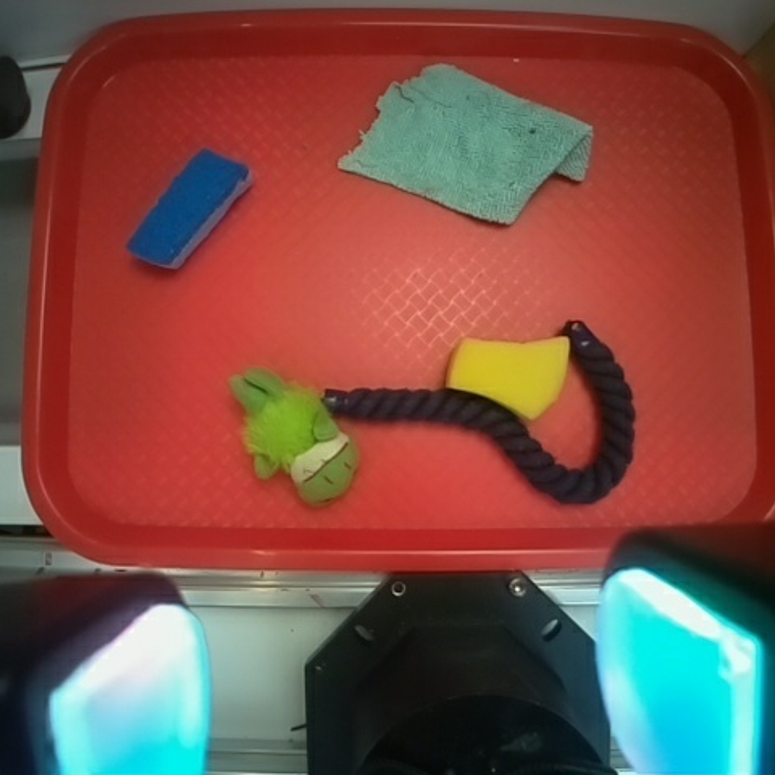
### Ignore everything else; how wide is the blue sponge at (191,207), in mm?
30 mm

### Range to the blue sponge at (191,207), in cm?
26.8 cm

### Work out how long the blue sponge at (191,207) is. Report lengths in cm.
6.8 cm

